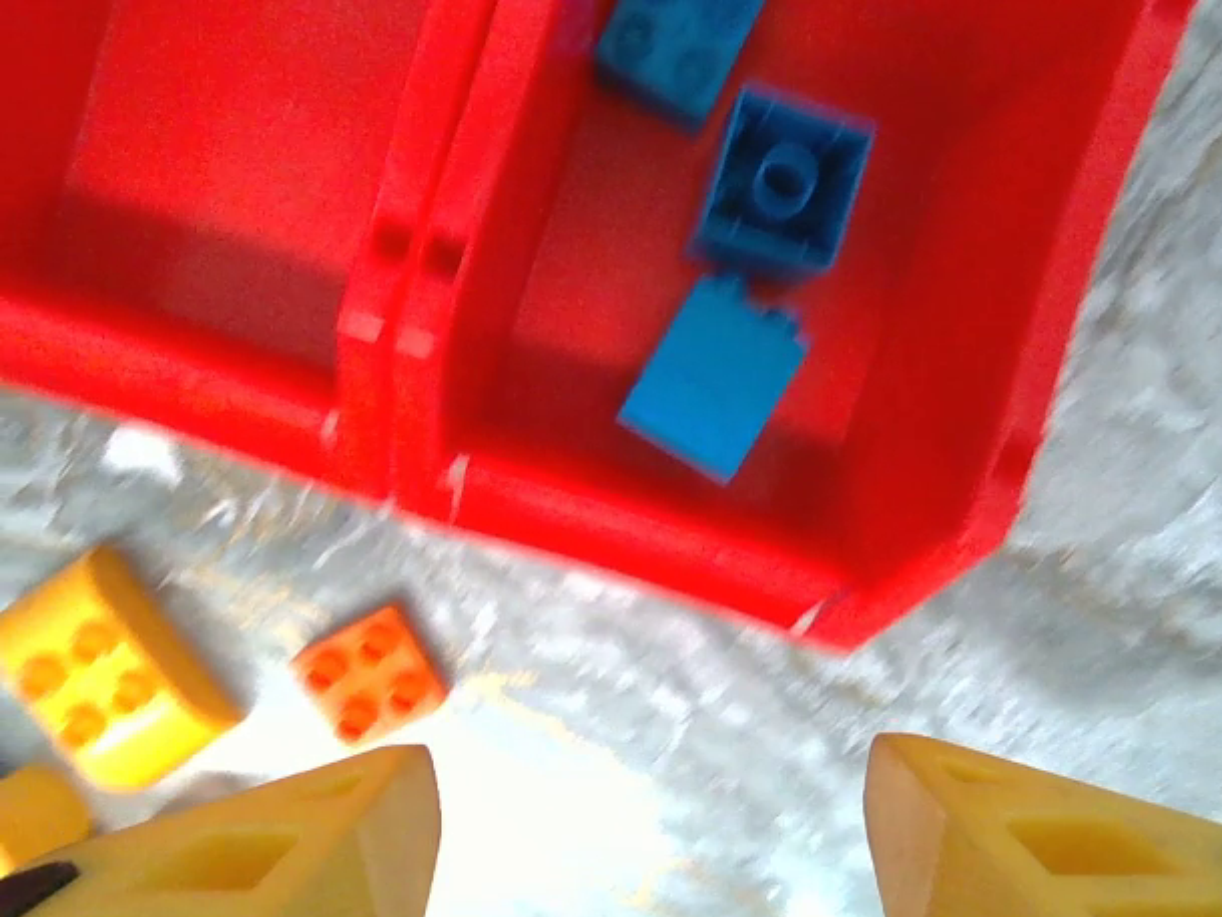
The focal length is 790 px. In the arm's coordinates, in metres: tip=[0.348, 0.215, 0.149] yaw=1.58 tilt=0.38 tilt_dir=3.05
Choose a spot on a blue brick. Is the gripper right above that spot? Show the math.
Blue brick: pixel (719, 372)
Spot straight below the gripper: (632, 577)
Error right in the picture ≈ 0.022 m
Error up in the picture ≈ 0.055 m
Picture right, in the arm's axes = (cos(yaw), sin(yaw)) = (cos(1.58), sin(1.58)) = (-0.009, 1.000)
Picture up, in the arm's axes = (-sin(yaw), cos(yaw)) = (-1.000, -0.009)
Move = error right * picture right + error up * picture up = 0.022 * (-0.009, 1.000) + 0.055 * (-1.000, -0.009) = (-0.055, 0.022) m
Goal = tip + move = (0.348, 0.215) + (-0.055, 0.022) = (0.293, 0.237) m
Length of the move = sqrt((-0.055)^2 + 0.022^2) = 0.059 m
Lined up (within 0.02 m)? 0.059 >= 0.02, so no
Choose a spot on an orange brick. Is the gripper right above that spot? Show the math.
Orange brick: pixel (368, 677)
Spot straight below the gripper: (632, 577)
Error right in the picture ≈ -0.073 m
Error up in the picture ≈ -0.024 m
Picture right, in the arm's axes = (cos(yaw), sin(yaw)) = (cos(1.58), sin(1.58)) = (-0.009, 1.000)
Picture up, in the arm's axes = (-sin(yaw), cos(yaw)) = (-1.000, -0.009)
Move = error right * picture right + error up * picture up = -0.073 * (-0.009, 1.000) + (-0.024) * (-1.000, -0.009) = (0.025, -0.073) m
Goal = tip + move = (0.348, 0.215) + (0.025, -0.073) = (0.373, 0.142) m
Length of the move = sqrt(0.025^2 + (-0.073)^2) = 0.077 m
Lined up (within 0.02 m)? 0.077 >= 0.02, so no
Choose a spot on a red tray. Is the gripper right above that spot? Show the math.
Red tray: pixel (364, 245)
Spot straight below the gripper: (632, 577)
Error right in the picture ≈ -0.047 m
Error up in the picture ≈ 0.074 m
Picture right, in the arm's axes = (cos(yaw), sin(yaw)) = (cos(1.58), sin(1.58)) = (-0.009, 1.000)
Picture up, in the arm's axes = (-sin(yaw), cos(yaw)) = (-1.000, -0.009)
Move = error right * picture right + error up * picture up = -0.047 * (-0.009, 1.000) + 0.074 * (-1.000, -0.009) = (-0.074, -0.048) m
Goal = tip + move = (0.348, 0.215) + (-0.074, -0.048) = (0.274, 0.167) m
Length of the move = sqrt((-0.074)^2 + (-0.048)^2) = 0.088 m
Lined up (within 0.02 m)? 0.088 >= 0.02, so no
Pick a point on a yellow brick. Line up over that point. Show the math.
Yellow brick: pixel (95, 661)
Spot straight below the gripper: (632, 577)
Error right in the picture ≈ -0.139 m
Error up in the picture ≈ -0.015 m
Picture right, in the arm's axes = (cos(yaw), sin(yaw)) = (cos(1.58), sin(1.58)) = (-0.009, 1.000)
Picture up, in the arm's axes = (-sin(yaw), cos(yaw)) = (-1.000, -0.009)
Move = error right * picture right + error up * picture up = -0.139 * (-0.009, 1.000) + (-0.015) * (-1.000, -0.009) = (0.016, -0.139) m
Goal = tip + move = (0.348, 0.215) + (0.016, -0.139) = (0.364, 0.076) m
Length of the move = sqrt(0.016^2 + (-0.139)^2) = 0.140 m
Lined up to begin with (within 0.02 m)? 0.140 >= 0.02, so no
